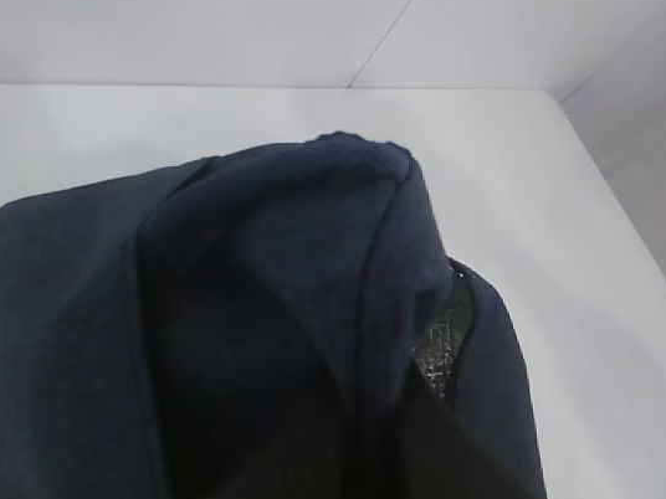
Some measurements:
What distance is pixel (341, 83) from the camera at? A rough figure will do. 62 cm.
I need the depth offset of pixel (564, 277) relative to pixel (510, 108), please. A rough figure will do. -10 cm.
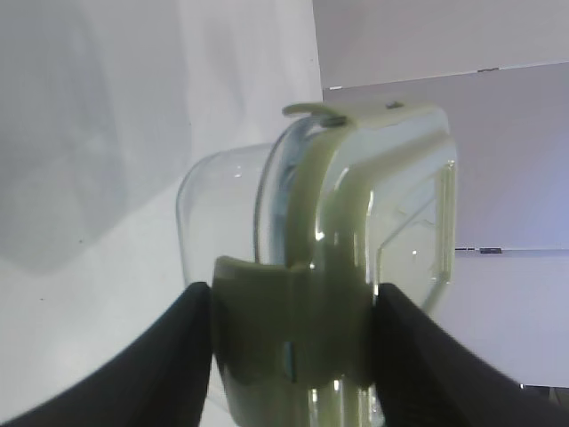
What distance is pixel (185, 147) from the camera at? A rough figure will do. 24 cm.
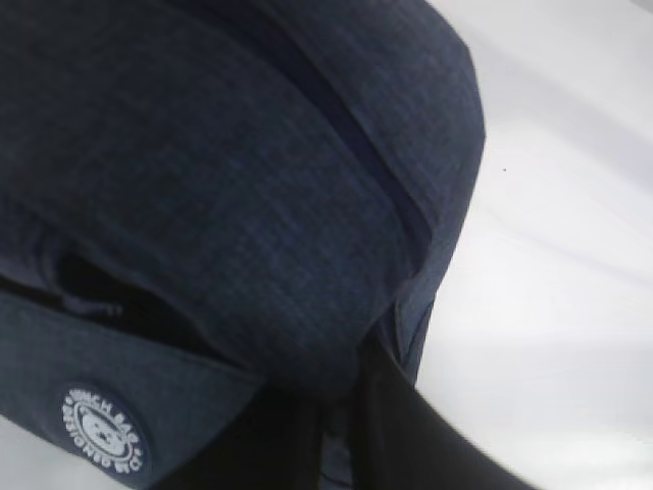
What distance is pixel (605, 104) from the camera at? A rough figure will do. 46 cm.
